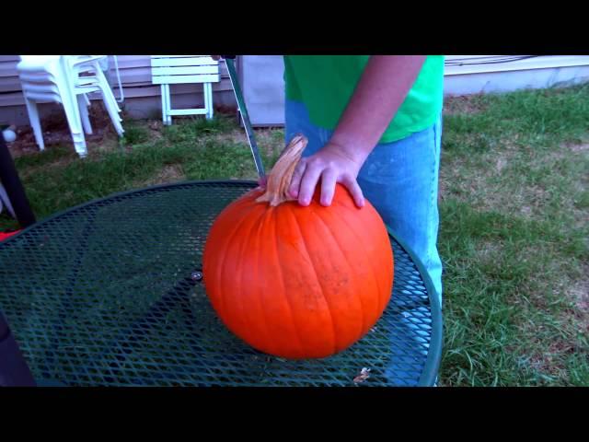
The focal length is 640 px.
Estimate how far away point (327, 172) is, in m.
1.139
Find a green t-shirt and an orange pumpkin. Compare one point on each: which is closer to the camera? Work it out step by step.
Green t-shirt: at (341, 83), depth ≈ 141.4 cm
Orange pumpkin: at (298, 267), depth ≈ 110.0 cm
Compare the depths: 110.0 < 141.4
Answer: orange pumpkin
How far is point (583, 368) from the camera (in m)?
1.840
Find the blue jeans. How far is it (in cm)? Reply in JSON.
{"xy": [394, 184], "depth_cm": 146.9}
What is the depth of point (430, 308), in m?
1.260
